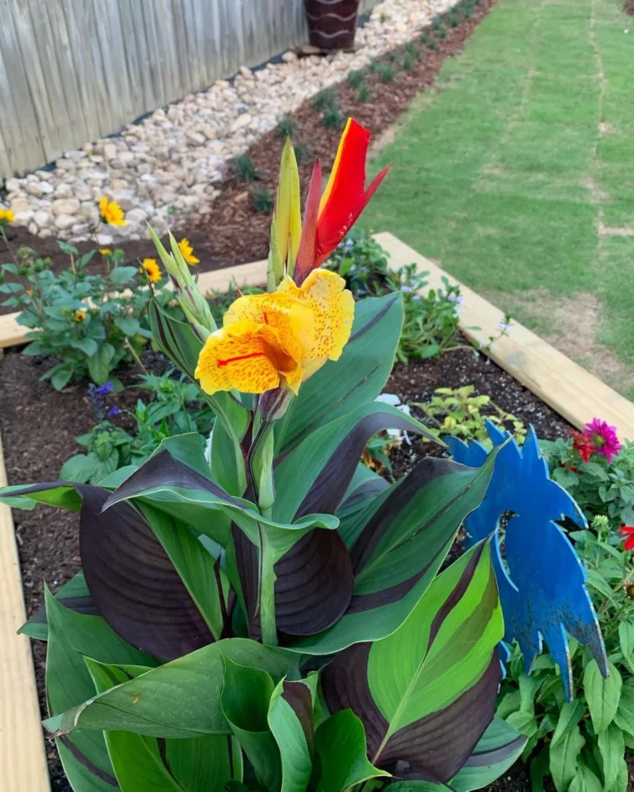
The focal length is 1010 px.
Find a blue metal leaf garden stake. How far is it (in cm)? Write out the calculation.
Position in the image: (534, 553)
Edge pixels: (489, 421), (571, 696)
Span in the image = sqrt((571 - 489)^2 + (696 - 421)^2) = 287 px
Real span: about 31.7 cm
Distance from the camera = focal length * real span / span in the image = 1010 * 31.7 / 287 = 111.6 cm
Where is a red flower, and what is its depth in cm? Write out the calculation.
Position in the image: (335, 200)
Edge pixels: (299, 283), (365, 130)
Span in the image = sqrt((365 - 299)^2 + (283 - 130)^2) = 167 px
Real span: about 12.5 cm
Distance from the camera = focal length * real span / span in the image = 1010 * 12.5 / 167 = 75.6 cm
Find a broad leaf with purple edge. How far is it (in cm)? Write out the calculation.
Position in the image: (427, 676)
Edge pixels: (382, 768), (489, 546)
Span in the image = sqrt((489 - 382)^2 + (768 - 546)^2) = 246 px
Real span: about 23.8 cm
Distance from the camera = focal length * real span / span in the image = 1010 * 23.8 / 246 = 97.7 cm
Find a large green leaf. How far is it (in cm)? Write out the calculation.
Position in the image: (173, 694)
Edge pixels: (51, 729), (294, 654)
Span in the image = sqrt((294 - 51)^2 + (729 - 654)^2) = 254 px
Real span: about 22.0 cm
Distance from the camera = focal length * real span / span in the image = 1010 * 22.0 / 254 = 87.5 cm
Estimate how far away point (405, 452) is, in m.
1.622
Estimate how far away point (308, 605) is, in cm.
98.2
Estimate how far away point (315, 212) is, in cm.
74.6
